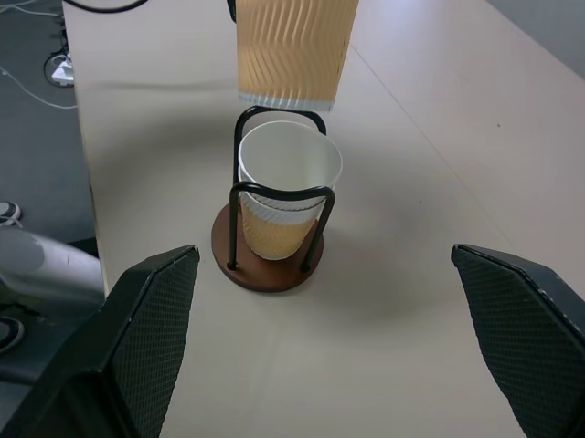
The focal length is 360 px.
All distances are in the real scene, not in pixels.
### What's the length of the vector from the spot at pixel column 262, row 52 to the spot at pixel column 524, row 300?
Roughly 17.2 centimetres

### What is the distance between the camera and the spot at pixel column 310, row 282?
Roughly 31.8 centimetres

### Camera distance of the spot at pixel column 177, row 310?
Roughly 8.6 centimetres

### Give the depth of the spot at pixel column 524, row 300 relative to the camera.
Roughly 7.2 centimetres

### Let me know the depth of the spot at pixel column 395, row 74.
Roughly 52.2 centimetres

